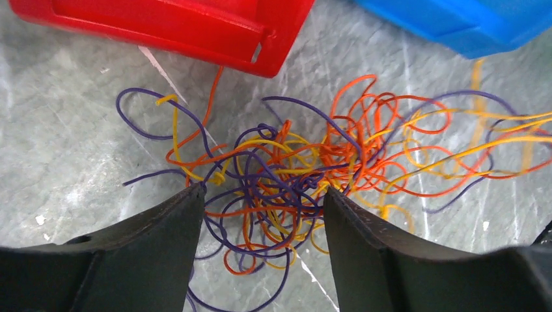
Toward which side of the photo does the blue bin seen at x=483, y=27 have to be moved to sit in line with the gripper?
left
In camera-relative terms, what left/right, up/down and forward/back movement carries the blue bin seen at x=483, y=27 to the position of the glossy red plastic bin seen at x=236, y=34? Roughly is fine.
15 cm left, 2 cm down and 4 cm back
